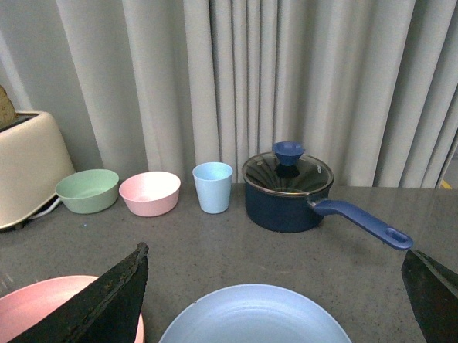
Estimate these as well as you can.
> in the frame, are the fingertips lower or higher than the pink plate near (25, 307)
higher
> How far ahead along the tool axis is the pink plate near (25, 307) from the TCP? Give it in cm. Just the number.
17.9
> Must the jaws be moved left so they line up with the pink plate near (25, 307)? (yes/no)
yes
